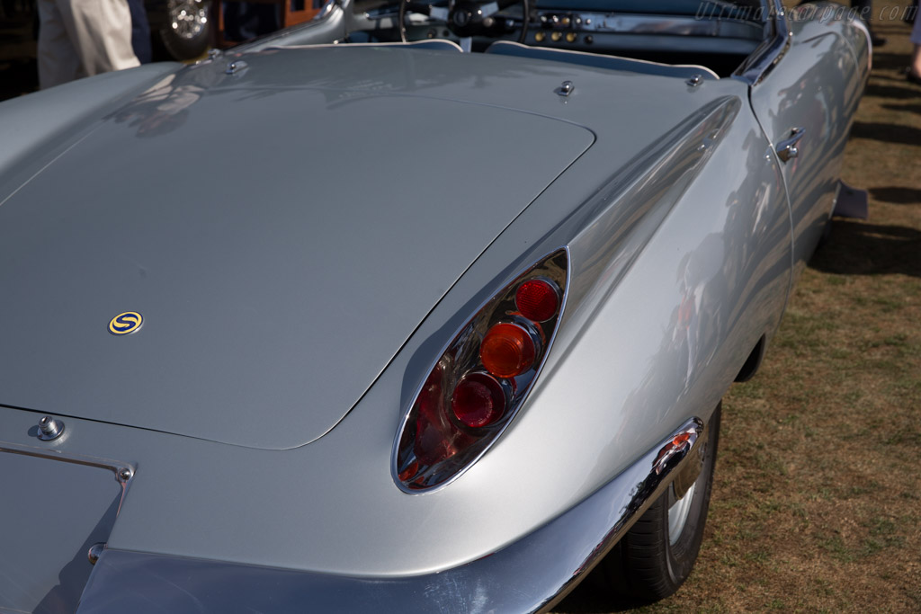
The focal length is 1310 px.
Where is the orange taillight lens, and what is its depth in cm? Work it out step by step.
Pixel: (507, 350)
Edge pixels: (480, 353), (534, 347)
Span in pixels = √((534 - 480)² + (353 - 347)²) = 54 px
Real span ≈ 7.3 cm
Distance from the camera = focal length × real span / span in pixels = 1310 × 7.3 / 54 = 177.1 cm
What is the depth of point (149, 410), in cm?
175.9
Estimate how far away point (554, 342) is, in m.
1.75
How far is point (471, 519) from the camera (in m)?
1.65
